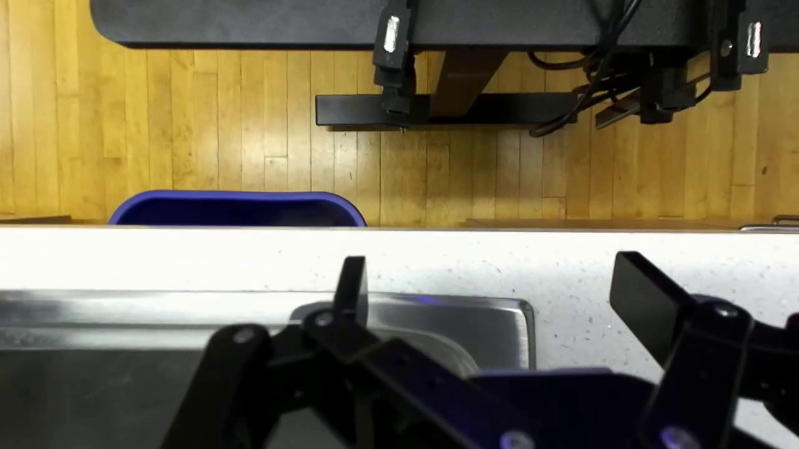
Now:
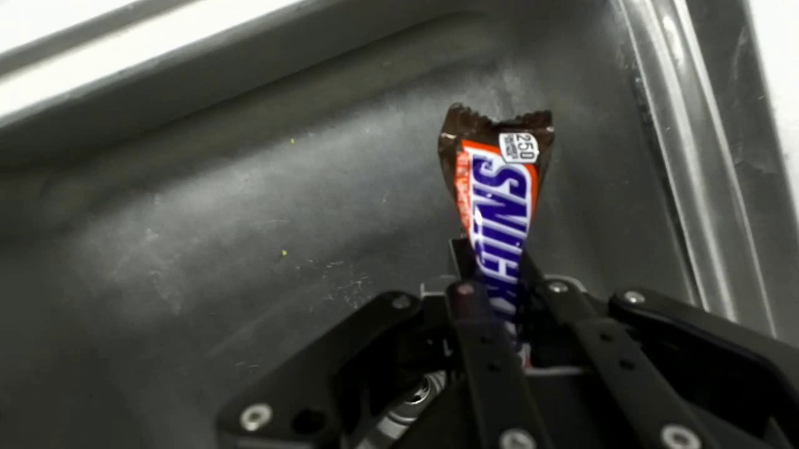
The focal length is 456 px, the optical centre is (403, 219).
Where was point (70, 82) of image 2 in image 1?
[108, 345]
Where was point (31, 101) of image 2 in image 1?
[81, 346]
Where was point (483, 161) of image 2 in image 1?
out of view
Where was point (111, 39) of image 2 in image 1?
[143, 333]
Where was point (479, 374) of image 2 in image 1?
on the gripper
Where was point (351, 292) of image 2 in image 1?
out of view
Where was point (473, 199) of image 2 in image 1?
out of view
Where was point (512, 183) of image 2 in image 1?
out of view
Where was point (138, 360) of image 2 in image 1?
out of view
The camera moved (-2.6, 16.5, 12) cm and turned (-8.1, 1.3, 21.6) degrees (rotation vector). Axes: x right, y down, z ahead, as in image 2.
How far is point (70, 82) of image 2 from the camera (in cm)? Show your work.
Same point in image 1: (108, 345)
Lens distortion: small
Corrected for the turn = (108, 345) rotated by (8.1, -1.3, -21.6) degrees = (160, 378)
Shift in y = 378 - 82 = 296 px
Pixels from centre = 378 - 219 = 159 px
Depth = (focal length * move down - pixels from centre * move ahead) / shift = (456 * 16.5 - 159 * 12) / 296 = (7524 - 1908) / 296 = 5616 / 296 = 19.0 cm
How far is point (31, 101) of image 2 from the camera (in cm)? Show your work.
Same point in image 1: (81, 346)
Lens distortion: small
Corrected for the turn = (81, 346) rotated by (8.1, -1.3, -21.6) degrees = (137, 388)
Shift in y = 388 - 101 = 287 px
Pixels from centre = 388 - 219 = 169 px
Depth = (focal length * move down - pixels from centre * move ahead) / shift = (456 * 16.5 - 169 * 12) / 287 = (7524 - 2028) / 287 = 5496 / 287 = 19.1 cm
